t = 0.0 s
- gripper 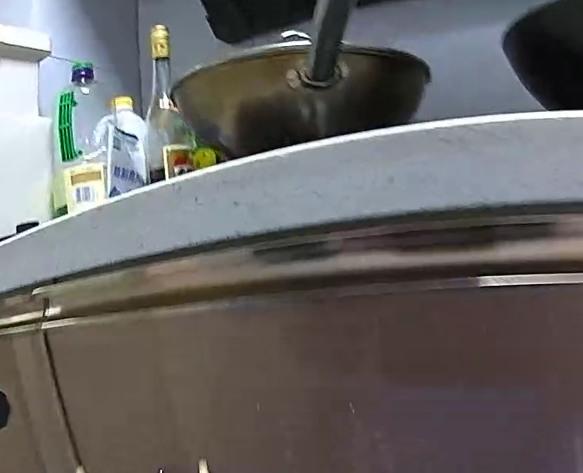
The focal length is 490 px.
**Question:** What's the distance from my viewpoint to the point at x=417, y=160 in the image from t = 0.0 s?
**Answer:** 23.7 centimeters.

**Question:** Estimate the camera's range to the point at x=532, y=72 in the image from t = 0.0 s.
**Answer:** 48.2 centimeters.

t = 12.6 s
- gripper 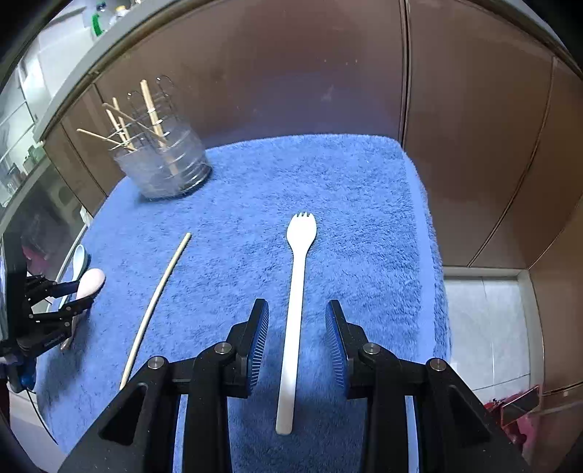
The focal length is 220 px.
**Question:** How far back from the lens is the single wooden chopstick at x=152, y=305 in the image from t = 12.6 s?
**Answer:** 19.0 centimeters.

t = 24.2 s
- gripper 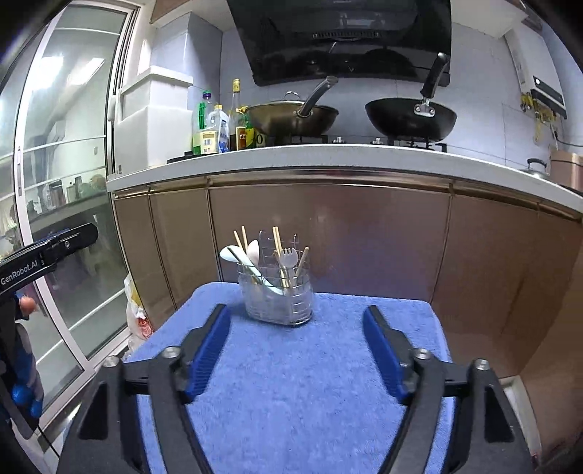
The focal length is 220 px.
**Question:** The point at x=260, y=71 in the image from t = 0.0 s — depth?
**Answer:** 49.6 centimeters.

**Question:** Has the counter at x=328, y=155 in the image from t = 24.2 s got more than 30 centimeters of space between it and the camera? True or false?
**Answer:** True.

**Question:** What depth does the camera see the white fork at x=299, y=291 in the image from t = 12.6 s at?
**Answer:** 17.7 centimeters.

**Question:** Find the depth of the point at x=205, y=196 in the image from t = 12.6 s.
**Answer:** 27.9 centimeters.

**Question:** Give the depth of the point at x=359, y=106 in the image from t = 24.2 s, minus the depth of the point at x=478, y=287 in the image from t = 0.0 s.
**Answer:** 58.8 centimeters.

